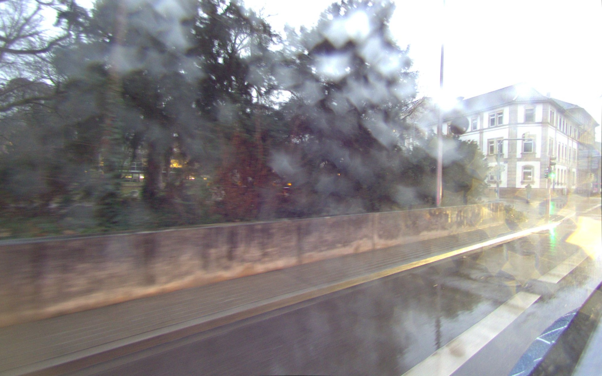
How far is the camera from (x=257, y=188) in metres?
6.71

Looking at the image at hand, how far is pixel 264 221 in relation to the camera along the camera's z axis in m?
6.88

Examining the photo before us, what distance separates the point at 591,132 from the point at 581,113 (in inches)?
381

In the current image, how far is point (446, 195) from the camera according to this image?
40.4 ft

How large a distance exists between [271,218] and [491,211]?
8.45 m

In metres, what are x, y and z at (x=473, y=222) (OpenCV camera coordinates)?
(5.73, 1.19, 10.11)

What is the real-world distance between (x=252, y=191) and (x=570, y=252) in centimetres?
759

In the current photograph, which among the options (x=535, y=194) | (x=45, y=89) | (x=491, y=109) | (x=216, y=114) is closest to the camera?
(x=45, y=89)

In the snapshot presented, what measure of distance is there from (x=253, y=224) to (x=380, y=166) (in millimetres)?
4601

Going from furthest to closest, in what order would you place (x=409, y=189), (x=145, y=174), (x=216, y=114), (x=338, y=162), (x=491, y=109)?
(x=491, y=109)
(x=409, y=189)
(x=216, y=114)
(x=145, y=174)
(x=338, y=162)

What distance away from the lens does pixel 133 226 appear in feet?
22.8

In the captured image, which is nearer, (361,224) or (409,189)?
(361,224)

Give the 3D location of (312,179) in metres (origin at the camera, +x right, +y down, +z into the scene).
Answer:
(0.40, -0.11, 7.79)

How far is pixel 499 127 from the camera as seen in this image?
4338 centimetres

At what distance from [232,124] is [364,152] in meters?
4.01

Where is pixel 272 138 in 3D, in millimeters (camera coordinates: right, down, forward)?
(-604, -1083, 7601)

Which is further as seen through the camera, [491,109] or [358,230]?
[491,109]

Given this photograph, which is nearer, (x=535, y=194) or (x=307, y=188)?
(x=307, y=188)

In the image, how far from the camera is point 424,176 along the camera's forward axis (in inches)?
486

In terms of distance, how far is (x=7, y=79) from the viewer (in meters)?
6.03

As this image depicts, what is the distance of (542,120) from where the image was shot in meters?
40.0

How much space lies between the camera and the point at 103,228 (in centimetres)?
626

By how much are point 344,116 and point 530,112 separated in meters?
44.2
